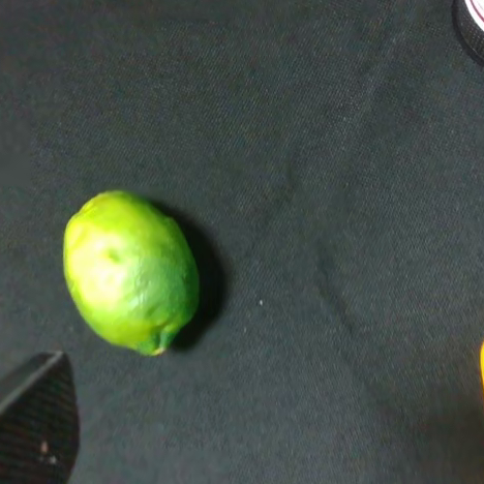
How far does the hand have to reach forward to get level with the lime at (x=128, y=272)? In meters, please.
Estimated 0.166 meters.
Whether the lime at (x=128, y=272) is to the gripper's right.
No.
